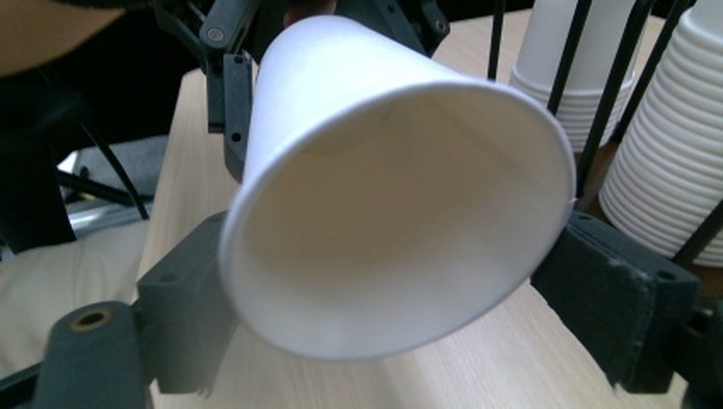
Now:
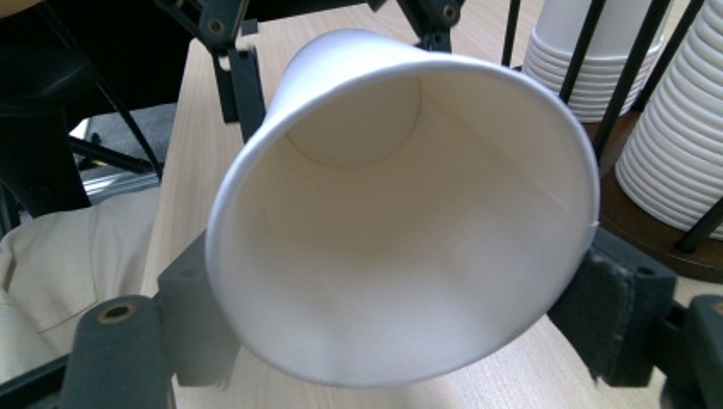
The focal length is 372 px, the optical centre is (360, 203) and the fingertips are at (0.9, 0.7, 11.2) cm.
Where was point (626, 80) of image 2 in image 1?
[603, 113]
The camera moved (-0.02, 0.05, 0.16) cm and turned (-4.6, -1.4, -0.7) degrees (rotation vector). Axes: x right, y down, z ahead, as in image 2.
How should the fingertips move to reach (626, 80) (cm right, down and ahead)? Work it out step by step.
Same point in image 1: (603, 113)
Lens distortion: small
Without the rotation = (603, 113) rotated by (4.6, 1.4, 0.7) degrees = (623, 82)
Disparity in x = 623 − 626 = -3 px, too small to triangulate
Depth by eye ≈ 17.7 cm
Right of the camera ≈ 12.8 cm
Down from the camera ≈ -5.9 cm
Offset = (right, down, depth) − fingertips = (12.8, -5.9, 17.7) − (0.9, 0.7, 11.2) = (11.9, -6.6, 6.5) cm
Between the fingers? no
